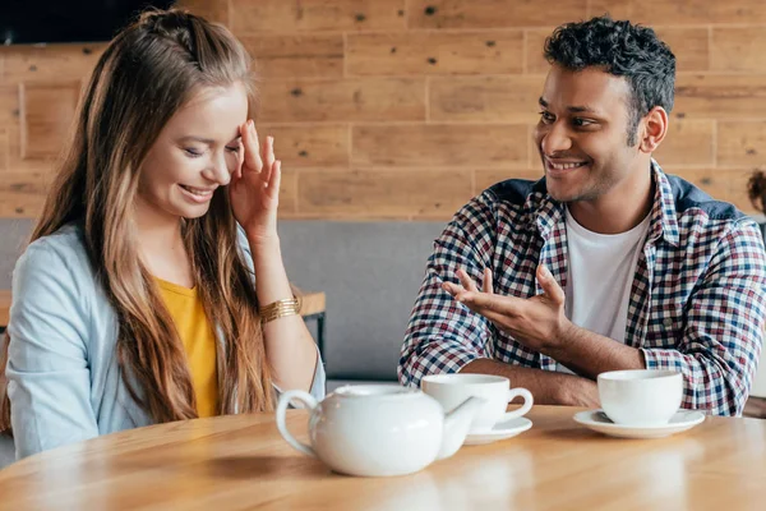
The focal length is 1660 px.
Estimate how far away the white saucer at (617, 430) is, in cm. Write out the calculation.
Endpoints: (573, 420), (705, 419)
Physical size ≈ 15.9 cm
Size in pixels = √((705 - 573)² + (420 - 419)²) = 132 px
Distance from the camera = focal length · physical size / size in pixels = 1660 · 15.9 / 132 = 200.0 cm
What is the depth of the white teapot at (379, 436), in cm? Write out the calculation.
Endpoints: (275, 409), (479, 409)
Physical size ≈ 22.2 cm
Size in pixels = 479 - 275 = 204 px
Distance from the camera = focal length · physical size / size in pixels = 1660 · 22.2 / 204 = 180.6 cm
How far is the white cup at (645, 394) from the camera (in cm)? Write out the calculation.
Endpoints: (598, 395), (683, 395)
Physical size ≈ 10.2 cm
Size in pixels = 683 - 598 = 85 px
Distance from the camera = focal length · physical size / size in pixels = 1660 · 10.2 / 85 = 199.2 cm
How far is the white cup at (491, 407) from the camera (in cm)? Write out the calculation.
Endpoints: (422, 391), (529, 391)
Physical size ≈ 12.6 cm
Size in pixels = 529 - 422 = 107 px
Distance from the camera = focal length · physical size / size in pixels = 1660 · 12.6 / 107 = 195.5 cm
